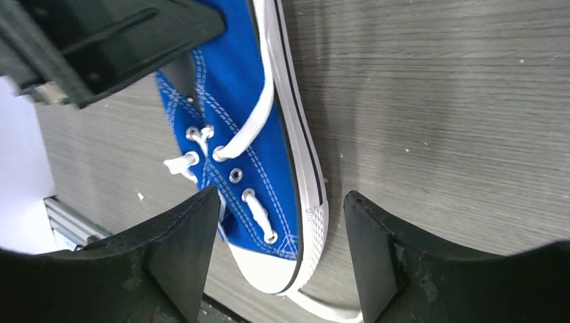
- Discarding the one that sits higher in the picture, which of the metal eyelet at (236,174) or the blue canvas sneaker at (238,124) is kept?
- The metal eyelet.
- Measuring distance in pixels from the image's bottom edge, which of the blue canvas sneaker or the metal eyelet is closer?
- The metal eyelet.
